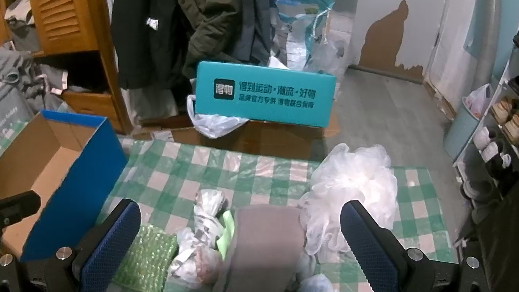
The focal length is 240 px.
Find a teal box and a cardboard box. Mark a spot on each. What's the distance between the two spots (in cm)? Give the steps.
Teal box: pixel (256, 92), depth: about 57.2 cm
Cardboard box: pixel (67, 158), depth: about 43.6 cm
Gap in the image plane: about 45.1 cm
Depth gap = 57.2 - 43.6 = 13.6 cm
Straight-line distance = sqrt(gap in the image plane^2 + depth gap^2) = sqrt(45.1^2 + 13.6^2) = 47.1 cm
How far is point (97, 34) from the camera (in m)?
0.693
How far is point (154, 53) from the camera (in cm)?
63.5
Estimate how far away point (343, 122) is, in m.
1.102
